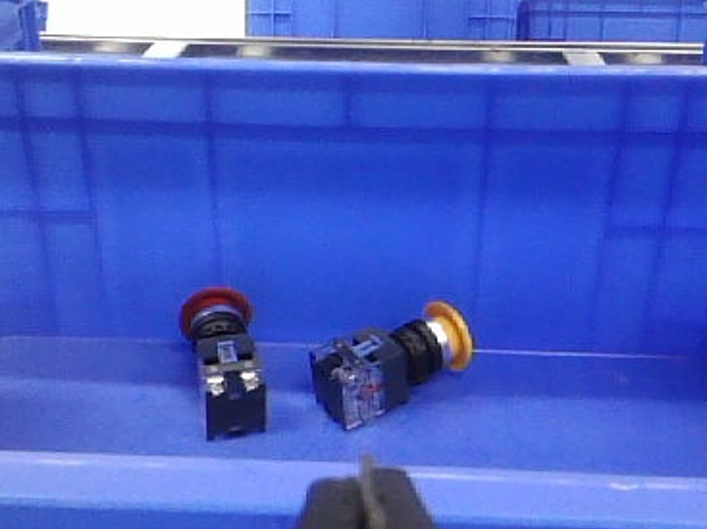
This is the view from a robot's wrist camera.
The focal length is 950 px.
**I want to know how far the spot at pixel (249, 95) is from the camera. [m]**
0.468 metres

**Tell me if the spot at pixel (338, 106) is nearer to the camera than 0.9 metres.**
yes

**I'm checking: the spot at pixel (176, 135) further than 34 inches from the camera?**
no

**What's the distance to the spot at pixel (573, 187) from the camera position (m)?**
0.485 metres

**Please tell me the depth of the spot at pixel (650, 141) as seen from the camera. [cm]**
47.3 centimetres

